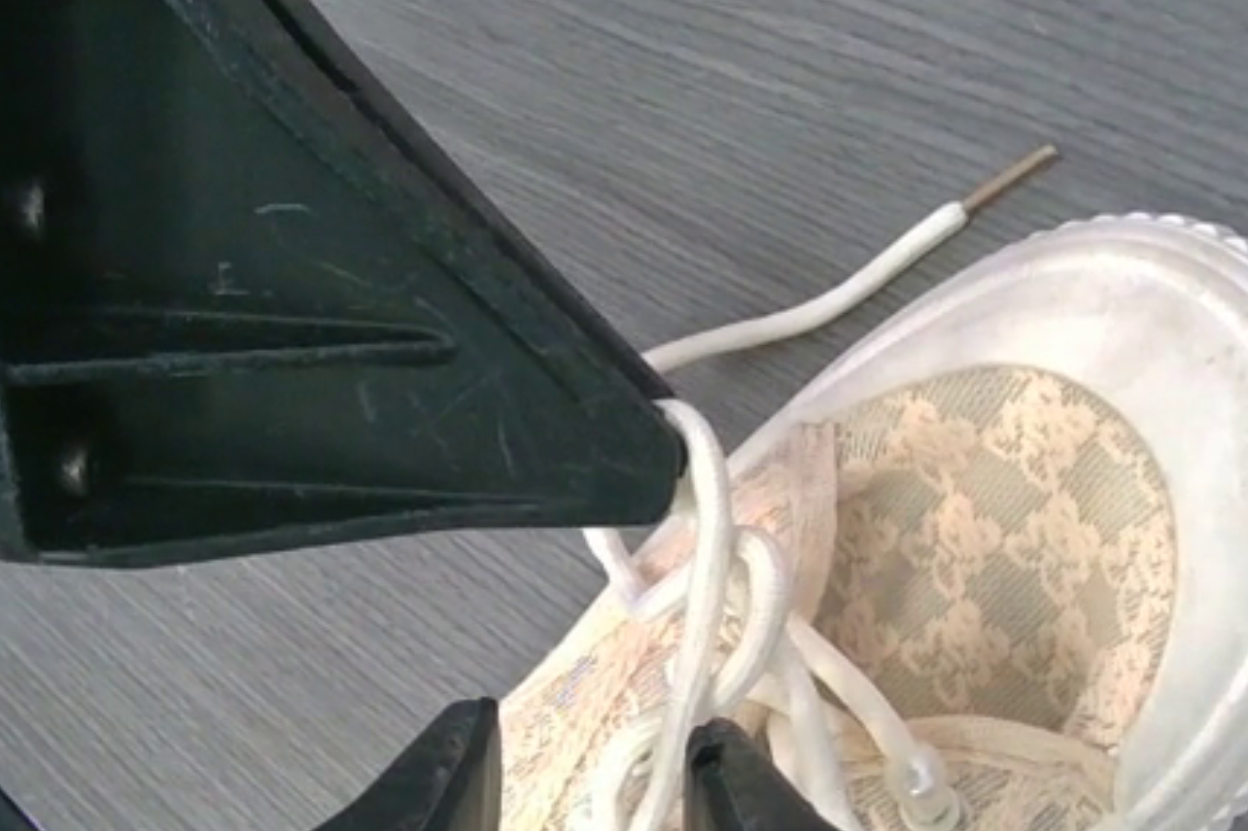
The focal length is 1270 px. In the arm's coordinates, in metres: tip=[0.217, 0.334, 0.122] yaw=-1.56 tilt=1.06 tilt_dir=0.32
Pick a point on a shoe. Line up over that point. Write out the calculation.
Shoe: pixel (1010, 584)
Going straight down, the gripper lands at: (864, 738)
Error right in the picture ≈ 0.035 m
Error up in the picture ≈ 0.025 m
Picture right, in the arm's axes = (cos(yaw), sin(yaw)) = (cos(-1.56), sin(-1.56)) = (0.011, -1.000)
Picture up, in the arm's axes = (-sin(yaw), cos(yaw)) = (1.000, 0.011)
Move = error right · picture right + error up · picture up = 0.035 · (0.011, -1.000) + 0.025 · (1.000, 0.011) = (0.025, -0.035) m
Goal = tip + move = (0.217, 0.334) + (0.025, -0.035) = (0.242, 0.299) m
Distance to move = √(0.025² + (-0.035)²) = 0.043 m
Lined up already (within 0.02 m)? 0.043 ≥ 0.02, so no
